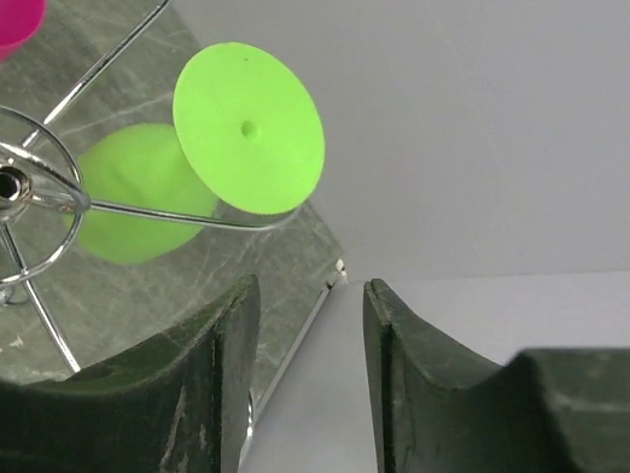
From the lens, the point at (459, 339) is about 57.6 cm away.
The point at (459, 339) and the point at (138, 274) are 38.1 cm apart.
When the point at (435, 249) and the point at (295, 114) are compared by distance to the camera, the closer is the point at (295, 114).
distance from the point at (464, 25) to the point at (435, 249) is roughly 30.4 cm
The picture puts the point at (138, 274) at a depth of 51.5 cm.
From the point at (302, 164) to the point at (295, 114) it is 2.5 cm.
